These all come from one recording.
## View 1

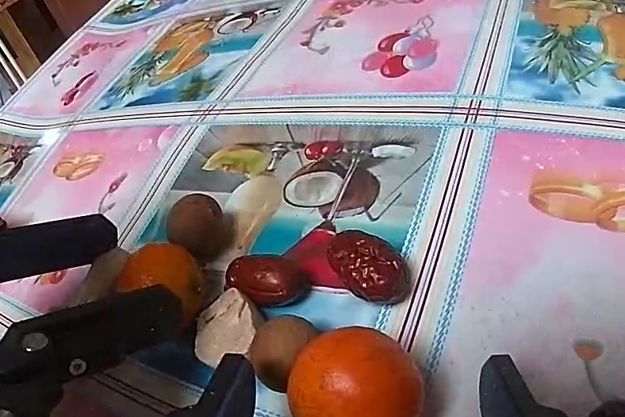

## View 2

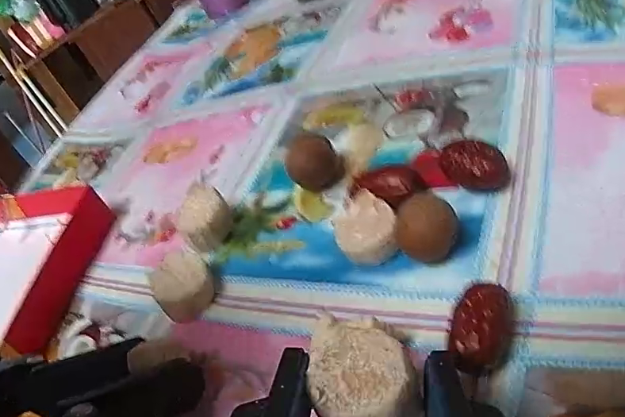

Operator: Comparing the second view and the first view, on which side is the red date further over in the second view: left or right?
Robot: right
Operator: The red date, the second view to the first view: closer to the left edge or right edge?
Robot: left edge
